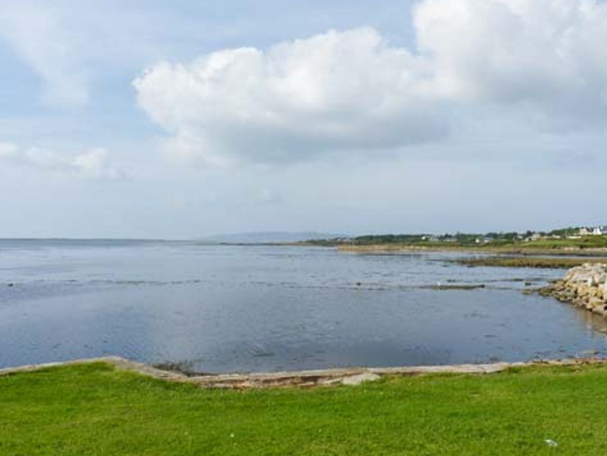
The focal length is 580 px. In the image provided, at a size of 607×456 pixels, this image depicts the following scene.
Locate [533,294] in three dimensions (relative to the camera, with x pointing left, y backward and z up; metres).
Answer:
(-18.10, -45.28, -5.23)

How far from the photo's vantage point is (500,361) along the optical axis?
21.5 metres

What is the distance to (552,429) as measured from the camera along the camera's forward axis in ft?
26.7

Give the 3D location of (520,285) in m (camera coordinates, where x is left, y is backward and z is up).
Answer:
(-20.11, -53.41, -5.31)

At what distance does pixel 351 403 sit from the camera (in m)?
10.2

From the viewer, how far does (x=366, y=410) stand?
961 centimetres

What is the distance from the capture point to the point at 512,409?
9.34 meters

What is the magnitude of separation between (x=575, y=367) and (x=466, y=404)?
19.0 feet

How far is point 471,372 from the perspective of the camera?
13.4 m

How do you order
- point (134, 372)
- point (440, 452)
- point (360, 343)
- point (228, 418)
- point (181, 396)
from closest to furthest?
1. point (440, 452)
2. point (228, 418)
3. point (181, 396)
4. point (134, 372)
5. point (360, 343)

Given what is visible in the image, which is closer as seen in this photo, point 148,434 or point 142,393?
point 148,434

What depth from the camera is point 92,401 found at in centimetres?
1114

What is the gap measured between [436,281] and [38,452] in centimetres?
5475

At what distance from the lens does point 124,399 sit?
1120cm

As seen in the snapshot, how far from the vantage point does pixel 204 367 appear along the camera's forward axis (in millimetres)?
20939

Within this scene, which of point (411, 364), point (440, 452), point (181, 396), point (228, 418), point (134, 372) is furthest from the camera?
point (411, 364)

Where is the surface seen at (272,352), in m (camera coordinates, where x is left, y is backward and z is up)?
(1.26, -23.62, -5.01)

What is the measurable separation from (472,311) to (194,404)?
28489 millimetres

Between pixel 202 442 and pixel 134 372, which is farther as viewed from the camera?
pixel 134 372

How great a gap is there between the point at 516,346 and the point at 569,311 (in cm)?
1237

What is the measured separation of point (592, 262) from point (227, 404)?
73.8m

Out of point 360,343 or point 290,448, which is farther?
point 360,343

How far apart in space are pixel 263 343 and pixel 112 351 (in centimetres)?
623
